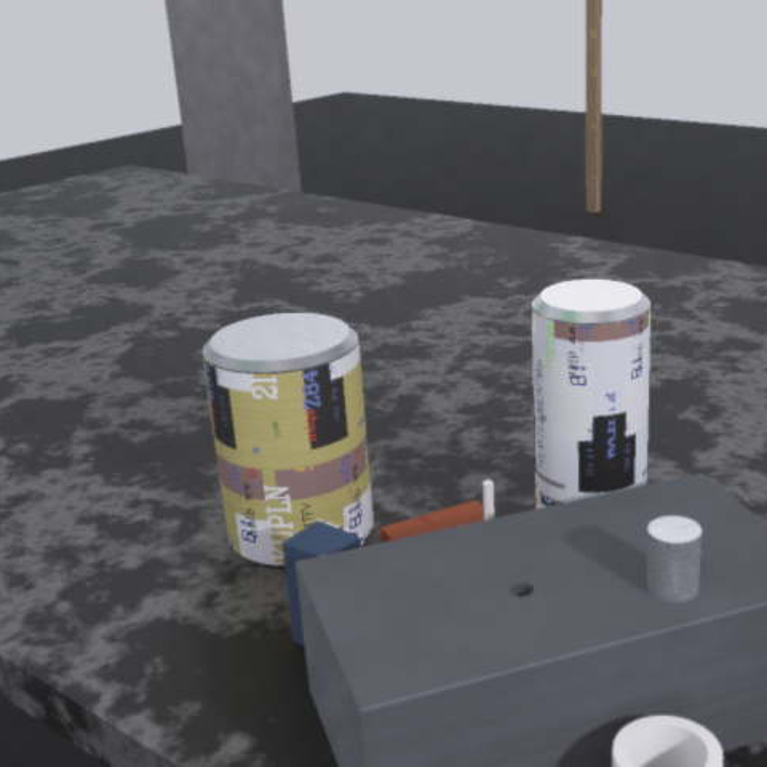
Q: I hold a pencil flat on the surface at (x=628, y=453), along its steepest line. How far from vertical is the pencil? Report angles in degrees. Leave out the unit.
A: 0
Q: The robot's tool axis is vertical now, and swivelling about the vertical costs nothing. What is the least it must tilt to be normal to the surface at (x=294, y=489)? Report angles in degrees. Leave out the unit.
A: 90
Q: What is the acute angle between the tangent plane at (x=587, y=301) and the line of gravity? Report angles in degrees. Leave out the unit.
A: 90
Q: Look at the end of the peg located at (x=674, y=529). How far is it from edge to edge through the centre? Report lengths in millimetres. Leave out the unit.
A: 19
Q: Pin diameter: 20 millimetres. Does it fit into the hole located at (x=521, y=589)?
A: no
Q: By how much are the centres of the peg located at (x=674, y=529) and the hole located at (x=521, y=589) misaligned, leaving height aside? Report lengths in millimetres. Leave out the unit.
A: 56
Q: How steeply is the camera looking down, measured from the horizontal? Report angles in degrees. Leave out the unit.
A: 22
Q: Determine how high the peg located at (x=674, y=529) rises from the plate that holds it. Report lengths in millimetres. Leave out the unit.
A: 25
